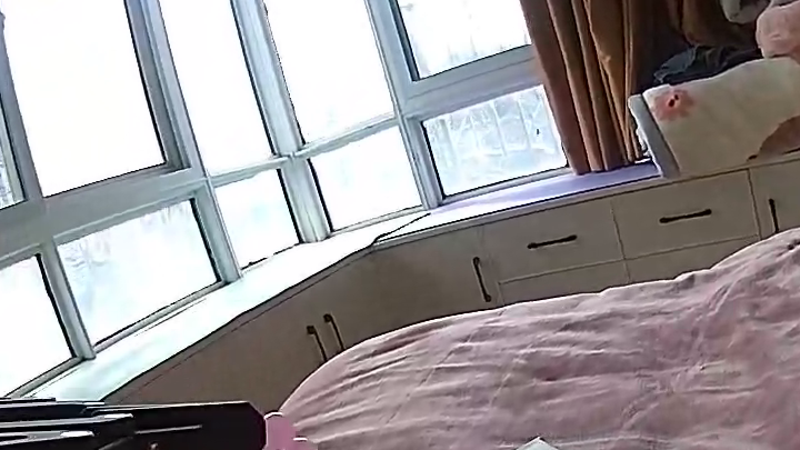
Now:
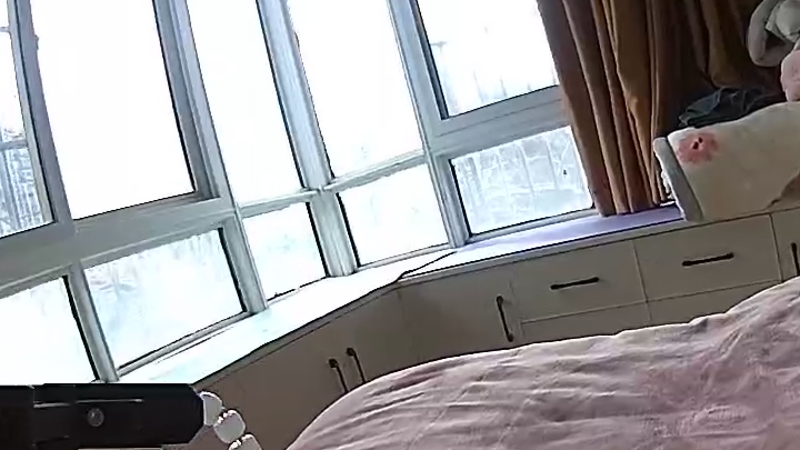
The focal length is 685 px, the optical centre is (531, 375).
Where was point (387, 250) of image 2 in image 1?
[360, 214]
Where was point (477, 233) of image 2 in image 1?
[450, 195]
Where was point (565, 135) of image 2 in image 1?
[537, 94]
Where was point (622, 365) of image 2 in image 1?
[610, 322]
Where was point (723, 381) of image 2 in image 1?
[714, 337]
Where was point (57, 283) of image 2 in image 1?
[29, 263]
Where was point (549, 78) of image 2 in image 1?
[521, 38]
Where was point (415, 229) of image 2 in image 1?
[387, 192]
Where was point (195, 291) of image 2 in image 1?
[168, 263]
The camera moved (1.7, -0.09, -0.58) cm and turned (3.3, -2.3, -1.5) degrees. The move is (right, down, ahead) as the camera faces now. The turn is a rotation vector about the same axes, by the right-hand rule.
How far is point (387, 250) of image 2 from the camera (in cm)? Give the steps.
Match in image 1: (360, 214)
Lens distortion: small
Corrected for the turn = (360, 214) rotated by (-3.3, 2.3, 1.5) degrees = (394, 252)
Shift in x = 394 - 387 = 7 px, too small to triangulate
Estimated depth ≈ 267.8 cm
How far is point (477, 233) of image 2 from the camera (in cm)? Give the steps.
Match in image 1: (450, 195)
Lens distortion: small
Corrected for the turn = (450, 195) rotated by (-3.3, 2.3, 1.5) degrees = (483, 236)
Shift in x = 483 - 477 = 6 px, too small to triangulate
Estimated depth ≈ 252.7 cm
